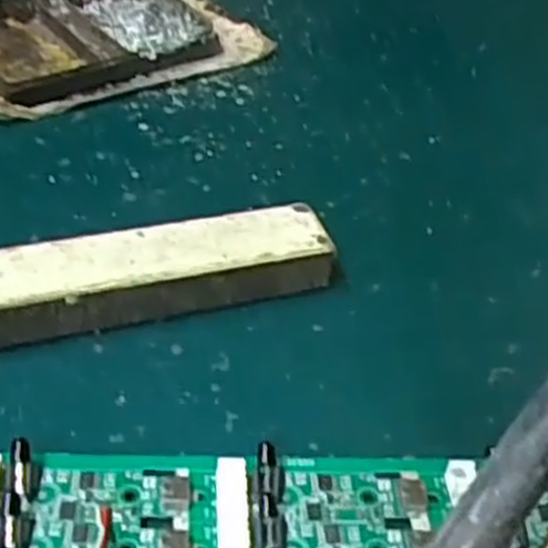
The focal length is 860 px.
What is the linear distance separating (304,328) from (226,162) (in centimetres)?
9.7

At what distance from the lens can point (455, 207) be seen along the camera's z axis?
13.50 inches

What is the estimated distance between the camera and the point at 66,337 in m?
0.266

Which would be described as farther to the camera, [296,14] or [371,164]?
[296,14]

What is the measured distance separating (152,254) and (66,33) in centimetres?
16.8

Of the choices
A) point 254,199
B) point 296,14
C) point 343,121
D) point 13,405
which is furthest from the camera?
point 296,14

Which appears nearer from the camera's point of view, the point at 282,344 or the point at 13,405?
the point at 13,405

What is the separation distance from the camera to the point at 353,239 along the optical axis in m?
0.320

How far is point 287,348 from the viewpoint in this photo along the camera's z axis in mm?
277

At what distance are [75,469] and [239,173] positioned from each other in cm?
15.5

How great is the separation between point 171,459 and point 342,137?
18.7 centimetres

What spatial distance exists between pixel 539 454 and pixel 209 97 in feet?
0.851

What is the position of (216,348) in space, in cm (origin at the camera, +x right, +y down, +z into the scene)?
(-1.8, 2.4, 27.2)

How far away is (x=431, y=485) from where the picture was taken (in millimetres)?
237

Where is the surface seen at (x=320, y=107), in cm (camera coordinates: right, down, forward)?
(2.1, -7.5, 39.1)

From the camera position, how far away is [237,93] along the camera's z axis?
0.394 metres

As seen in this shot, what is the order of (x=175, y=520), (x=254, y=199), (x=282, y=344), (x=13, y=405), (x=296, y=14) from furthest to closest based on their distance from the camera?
1. (x=296, y=14)
2. (x=254, y=199)
3. (x=282, y=344)
4. (x=13, y=405)
5. (x=175, y=520)

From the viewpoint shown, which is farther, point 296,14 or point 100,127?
point 296,14

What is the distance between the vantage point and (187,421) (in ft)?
0.815

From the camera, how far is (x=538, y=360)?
0.280 meters

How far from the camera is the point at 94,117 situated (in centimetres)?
36.3

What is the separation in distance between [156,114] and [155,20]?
54mm

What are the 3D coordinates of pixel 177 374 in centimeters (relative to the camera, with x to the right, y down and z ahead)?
(-2.9, 3.1, 26.2)
